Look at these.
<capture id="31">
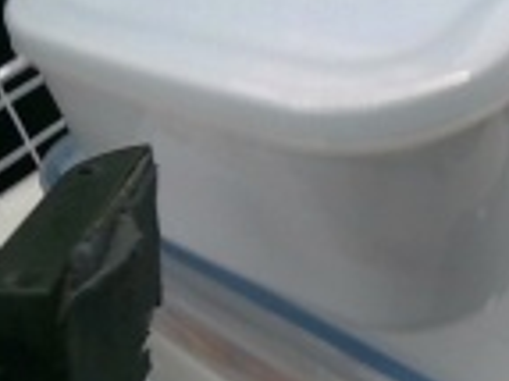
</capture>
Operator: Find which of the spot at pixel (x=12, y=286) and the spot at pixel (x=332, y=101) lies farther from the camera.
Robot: spot at pixel (x=332, y=101)
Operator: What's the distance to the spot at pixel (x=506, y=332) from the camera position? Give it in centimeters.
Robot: 15.9
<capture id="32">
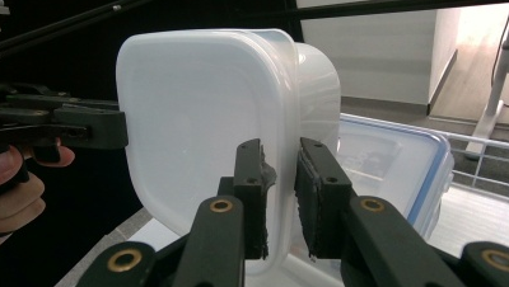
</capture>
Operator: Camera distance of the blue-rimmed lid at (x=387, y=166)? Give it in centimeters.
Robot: 20.0
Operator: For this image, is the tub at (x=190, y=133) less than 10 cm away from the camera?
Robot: no
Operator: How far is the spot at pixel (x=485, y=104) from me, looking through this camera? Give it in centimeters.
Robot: 152.8
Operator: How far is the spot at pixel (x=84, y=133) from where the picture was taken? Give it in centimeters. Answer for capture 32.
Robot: 16.5
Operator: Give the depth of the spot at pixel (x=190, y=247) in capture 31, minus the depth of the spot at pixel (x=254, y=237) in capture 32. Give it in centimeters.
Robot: 11.9
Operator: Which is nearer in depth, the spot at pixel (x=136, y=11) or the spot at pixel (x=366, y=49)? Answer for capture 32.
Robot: spot at pixel (x=136, y=11)
